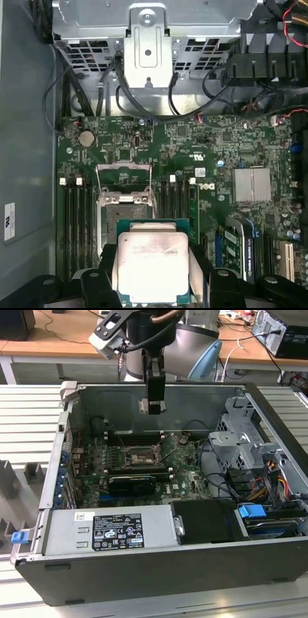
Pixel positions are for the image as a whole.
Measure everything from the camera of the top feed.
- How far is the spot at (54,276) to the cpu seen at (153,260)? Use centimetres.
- 6.2 cm
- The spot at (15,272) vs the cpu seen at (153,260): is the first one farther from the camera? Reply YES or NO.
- YES
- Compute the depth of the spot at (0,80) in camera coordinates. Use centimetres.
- 18.2 cm
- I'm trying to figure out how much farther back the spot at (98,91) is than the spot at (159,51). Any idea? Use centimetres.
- 9.5 cm
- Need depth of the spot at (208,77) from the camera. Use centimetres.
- 35.7 cm
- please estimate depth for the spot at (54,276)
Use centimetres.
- 10.6 cm
